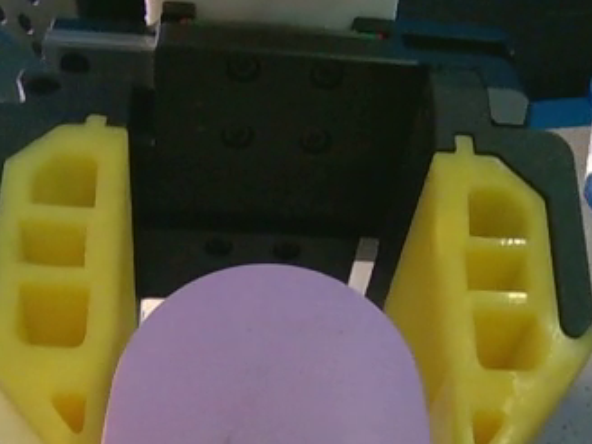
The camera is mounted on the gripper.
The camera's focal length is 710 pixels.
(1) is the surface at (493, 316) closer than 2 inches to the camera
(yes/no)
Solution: no
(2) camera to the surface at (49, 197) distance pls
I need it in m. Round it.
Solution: 0.12 metres
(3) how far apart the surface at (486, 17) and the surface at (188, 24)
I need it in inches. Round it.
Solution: 26 inches
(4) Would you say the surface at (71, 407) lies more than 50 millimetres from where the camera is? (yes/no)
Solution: yes
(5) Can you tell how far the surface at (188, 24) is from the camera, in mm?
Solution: 144 millimetres
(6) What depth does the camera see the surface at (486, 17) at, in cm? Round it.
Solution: 74 centimetres
